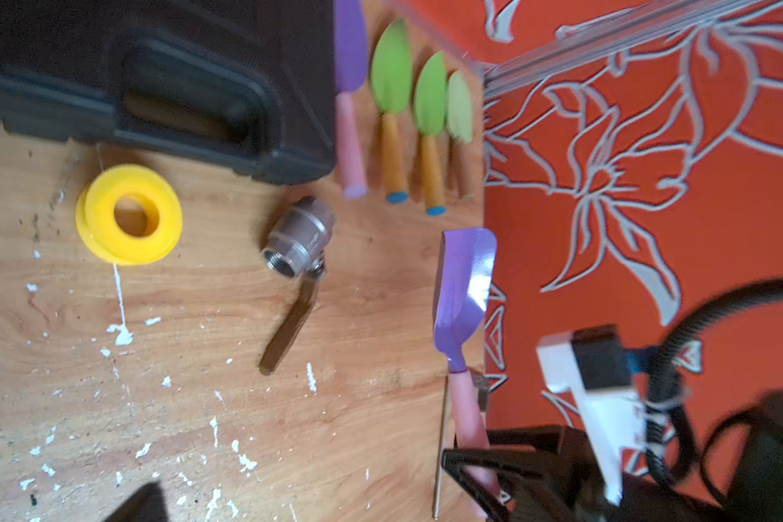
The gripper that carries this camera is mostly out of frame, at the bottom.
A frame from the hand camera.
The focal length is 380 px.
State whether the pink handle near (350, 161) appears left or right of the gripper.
Right
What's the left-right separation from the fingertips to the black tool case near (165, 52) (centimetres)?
Left 9.7 cm
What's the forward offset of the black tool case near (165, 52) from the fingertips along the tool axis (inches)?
Approx. 7.4 in
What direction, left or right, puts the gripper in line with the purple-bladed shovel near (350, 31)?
Right
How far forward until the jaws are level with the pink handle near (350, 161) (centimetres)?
Approx. 32.3 cm
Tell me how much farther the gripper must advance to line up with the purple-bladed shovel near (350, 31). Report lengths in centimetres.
Approx. 40.9 cm
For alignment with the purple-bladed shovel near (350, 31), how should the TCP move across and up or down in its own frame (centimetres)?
Right 1.5 cm, then up 12.9 cm
